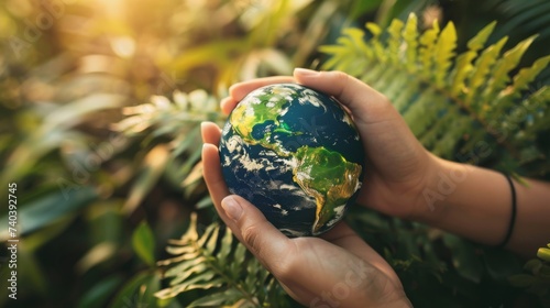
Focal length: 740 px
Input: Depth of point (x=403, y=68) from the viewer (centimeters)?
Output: 55.3 centimetres
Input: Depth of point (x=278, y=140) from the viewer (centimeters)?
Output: 46.3 centimetres
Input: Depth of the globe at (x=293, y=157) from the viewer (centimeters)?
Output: 46.2 centimetres
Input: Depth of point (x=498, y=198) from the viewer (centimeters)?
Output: 51.4 centimetres
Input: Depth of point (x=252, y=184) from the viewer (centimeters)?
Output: 47.1 centimetres
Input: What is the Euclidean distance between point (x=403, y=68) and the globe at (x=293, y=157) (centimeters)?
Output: 14.1 centimetres
